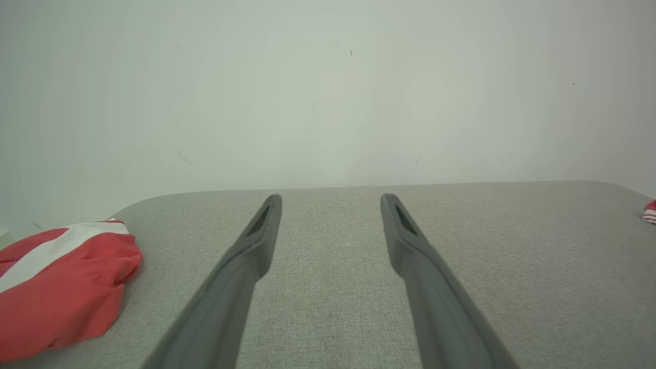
> Compute the depth of the spot at pixel <519, 234> in camera coordinates.
About 32 centimeters.
> How far off is the spot at pixel <188, 34> from the spot at pixel <555, 240>?
That's roughly 69 centimeters.
> Which is closer to where the photo was taken from, the spot at pixel <93, 158> or the spot at pixel <555, 240>?
Should be the spot at pixel <555, 240>.
